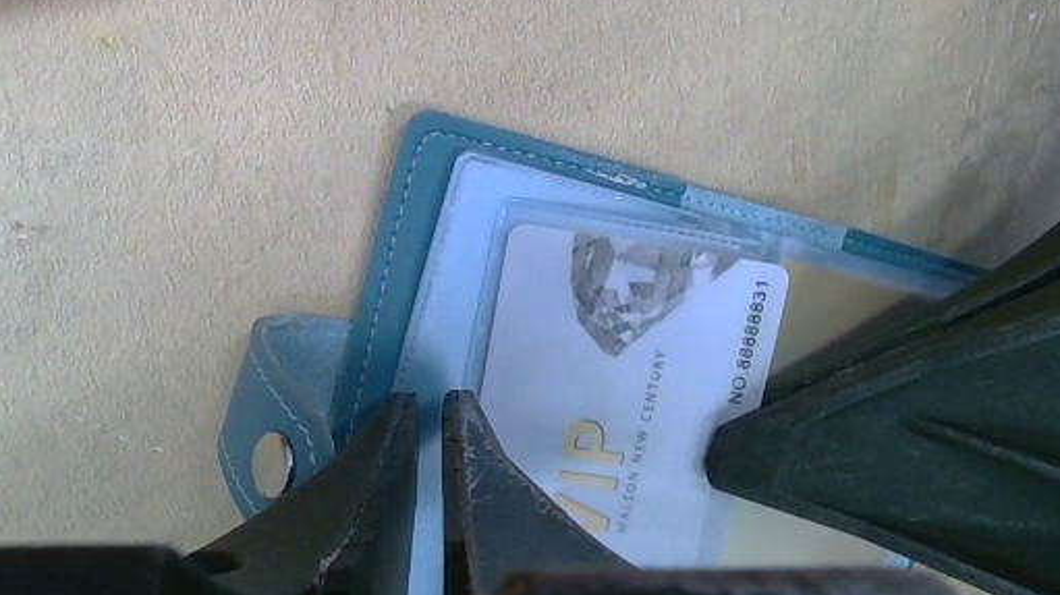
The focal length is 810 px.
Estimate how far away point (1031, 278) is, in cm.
14.4
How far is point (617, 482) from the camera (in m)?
0.158
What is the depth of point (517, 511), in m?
0.088
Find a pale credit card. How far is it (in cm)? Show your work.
Position in the image: (631, 343)
Endpoints: (486, 363), (730, 418)
Span in the image = sqrt((730 - 486)^2 + (418 - 363)^2) = 250 px
Actual span: about 5.1 cm
Depth = focal length * actual span / span in the image = 810 * 5.1 / 250 = 16.5 cm
